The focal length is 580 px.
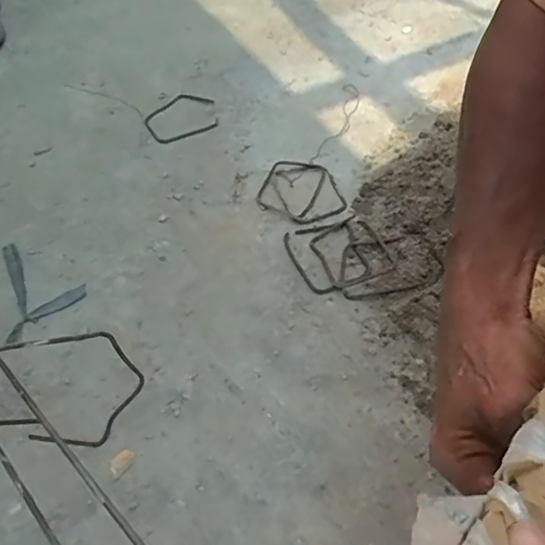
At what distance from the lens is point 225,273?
683 mm

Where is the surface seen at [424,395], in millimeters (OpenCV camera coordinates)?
(148, 120, 561)

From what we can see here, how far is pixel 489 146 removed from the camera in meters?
0.344

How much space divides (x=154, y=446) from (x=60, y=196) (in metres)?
0.408

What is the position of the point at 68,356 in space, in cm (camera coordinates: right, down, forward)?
(-21.5, 8.8, 60.5)

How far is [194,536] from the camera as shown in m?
0.483

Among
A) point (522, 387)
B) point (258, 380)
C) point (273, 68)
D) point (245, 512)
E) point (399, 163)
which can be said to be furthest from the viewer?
point (273, 68)

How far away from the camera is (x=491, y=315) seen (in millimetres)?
309

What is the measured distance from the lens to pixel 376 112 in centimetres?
88.0

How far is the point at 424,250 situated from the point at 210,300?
248 millimetres

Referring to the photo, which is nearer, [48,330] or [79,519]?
[79,519]

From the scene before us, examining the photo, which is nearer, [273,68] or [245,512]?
[245,512]

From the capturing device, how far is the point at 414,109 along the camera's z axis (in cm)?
88.0

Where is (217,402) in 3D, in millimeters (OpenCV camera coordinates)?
(-54, 128, 567)

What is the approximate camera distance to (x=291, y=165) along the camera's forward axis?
31.49 inches

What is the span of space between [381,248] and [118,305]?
31.2cm

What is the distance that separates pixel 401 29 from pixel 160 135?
0.513 m

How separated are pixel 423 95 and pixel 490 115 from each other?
1.932 ft

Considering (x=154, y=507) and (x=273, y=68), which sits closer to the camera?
(x=154, y=507)

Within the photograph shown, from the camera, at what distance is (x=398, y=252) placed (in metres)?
0.659

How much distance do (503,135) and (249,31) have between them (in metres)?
0.846

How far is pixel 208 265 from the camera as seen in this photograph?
2.275ft

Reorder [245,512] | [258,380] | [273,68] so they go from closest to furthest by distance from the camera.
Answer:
[245,512] < [258,380] < [273,68]
